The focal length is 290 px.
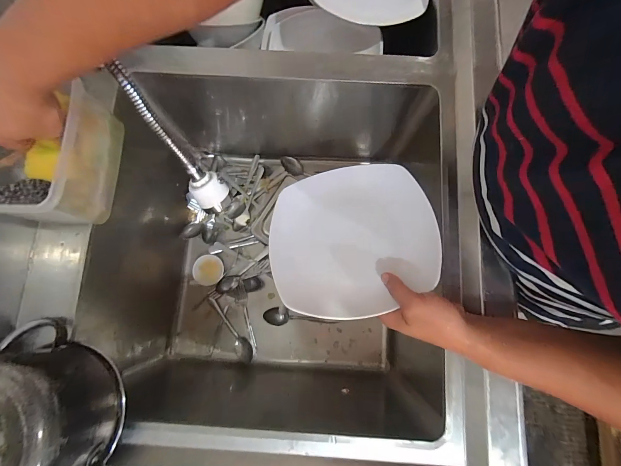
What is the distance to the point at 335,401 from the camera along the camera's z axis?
598mm

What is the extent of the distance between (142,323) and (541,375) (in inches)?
28.79

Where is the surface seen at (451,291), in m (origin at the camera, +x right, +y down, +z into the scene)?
(0.194, 0.080, 0.404)

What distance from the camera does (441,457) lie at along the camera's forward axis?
0.38 metres

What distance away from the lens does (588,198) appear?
253 mm

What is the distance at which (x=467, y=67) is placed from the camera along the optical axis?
43.9 cm

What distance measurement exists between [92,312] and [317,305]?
54.4 centimetres

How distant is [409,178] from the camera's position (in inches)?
16.92

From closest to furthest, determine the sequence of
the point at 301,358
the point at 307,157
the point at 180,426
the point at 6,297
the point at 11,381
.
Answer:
the point at 11,381
the point at 180,426
the point at 6,297
the point at 301,358
the point at 307,157

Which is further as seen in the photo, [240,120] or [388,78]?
[240,120]

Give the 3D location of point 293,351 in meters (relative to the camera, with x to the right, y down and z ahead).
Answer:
(-0.039, 0.269, 0.667)

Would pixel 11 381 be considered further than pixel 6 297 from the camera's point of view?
No

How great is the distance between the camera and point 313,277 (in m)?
0.42

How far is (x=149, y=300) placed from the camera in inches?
27.24

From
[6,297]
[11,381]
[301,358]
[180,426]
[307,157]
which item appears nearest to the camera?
[11,381]

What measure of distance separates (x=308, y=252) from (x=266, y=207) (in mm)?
330

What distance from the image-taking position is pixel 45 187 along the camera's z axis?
37.4cm

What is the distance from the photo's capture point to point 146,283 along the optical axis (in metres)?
0.69

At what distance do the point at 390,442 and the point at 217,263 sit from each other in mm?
498

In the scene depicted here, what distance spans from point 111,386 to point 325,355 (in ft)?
1.34

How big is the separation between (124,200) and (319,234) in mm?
582

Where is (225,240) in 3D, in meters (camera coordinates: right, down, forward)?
(-0.206, 0.018, 0.711)
